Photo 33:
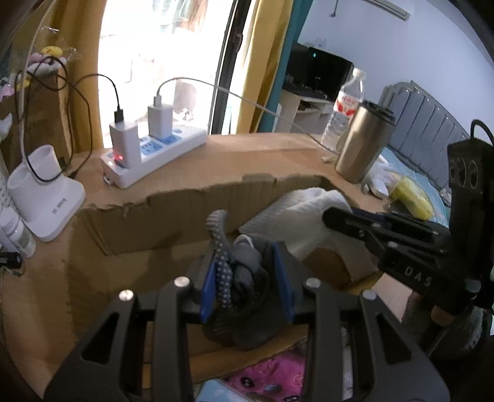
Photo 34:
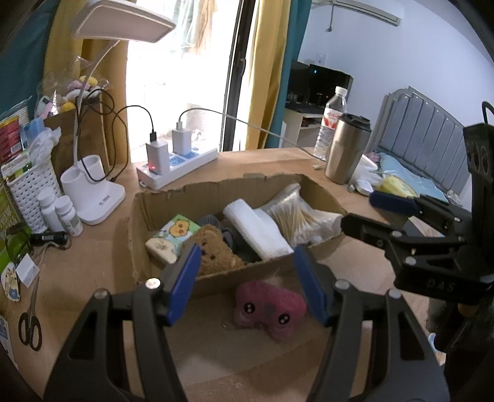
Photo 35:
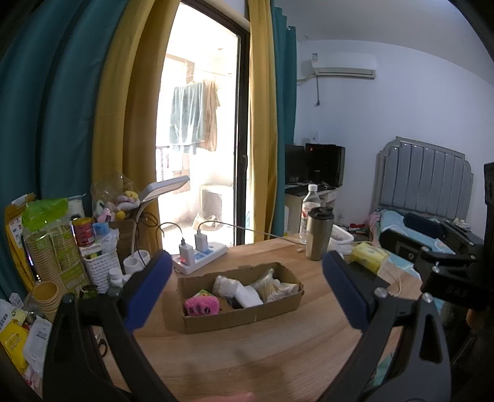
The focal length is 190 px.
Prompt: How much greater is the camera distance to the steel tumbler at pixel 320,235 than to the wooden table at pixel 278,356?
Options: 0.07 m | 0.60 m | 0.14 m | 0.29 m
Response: 0.29 m

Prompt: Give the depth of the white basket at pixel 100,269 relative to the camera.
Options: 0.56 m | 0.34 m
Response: 0.34 m

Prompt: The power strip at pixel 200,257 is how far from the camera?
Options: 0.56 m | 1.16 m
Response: 0.56 m

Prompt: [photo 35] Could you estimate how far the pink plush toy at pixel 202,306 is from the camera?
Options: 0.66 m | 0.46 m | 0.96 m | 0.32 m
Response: 0.32 m

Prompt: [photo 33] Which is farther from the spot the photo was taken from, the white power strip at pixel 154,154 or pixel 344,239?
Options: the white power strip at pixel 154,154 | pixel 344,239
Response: the white power strip at pixel 154,154

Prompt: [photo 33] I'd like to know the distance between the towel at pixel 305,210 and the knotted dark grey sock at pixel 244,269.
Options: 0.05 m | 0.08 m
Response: 0.08 m

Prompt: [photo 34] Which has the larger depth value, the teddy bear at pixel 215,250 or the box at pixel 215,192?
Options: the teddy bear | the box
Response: the box

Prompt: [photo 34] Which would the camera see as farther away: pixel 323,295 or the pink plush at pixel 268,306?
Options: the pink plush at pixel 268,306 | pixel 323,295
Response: the pink plush at pixel 268,306

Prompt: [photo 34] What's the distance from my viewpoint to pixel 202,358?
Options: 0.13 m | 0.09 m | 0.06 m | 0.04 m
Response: 0.13 m

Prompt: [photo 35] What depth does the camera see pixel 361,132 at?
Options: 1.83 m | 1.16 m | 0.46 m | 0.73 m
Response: 1.83 m

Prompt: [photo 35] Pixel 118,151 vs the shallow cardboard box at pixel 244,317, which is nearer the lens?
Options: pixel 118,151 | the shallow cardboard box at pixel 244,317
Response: the shallow cardboard box at pixel 244,317

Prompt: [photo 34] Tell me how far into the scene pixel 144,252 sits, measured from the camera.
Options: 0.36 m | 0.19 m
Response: 0.19 m

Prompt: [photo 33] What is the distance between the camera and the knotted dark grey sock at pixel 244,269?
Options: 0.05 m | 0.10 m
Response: 0.10 m

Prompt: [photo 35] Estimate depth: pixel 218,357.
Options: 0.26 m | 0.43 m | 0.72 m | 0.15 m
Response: 0.26 m

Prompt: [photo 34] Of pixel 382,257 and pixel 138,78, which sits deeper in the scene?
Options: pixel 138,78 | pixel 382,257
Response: pixel 138,78

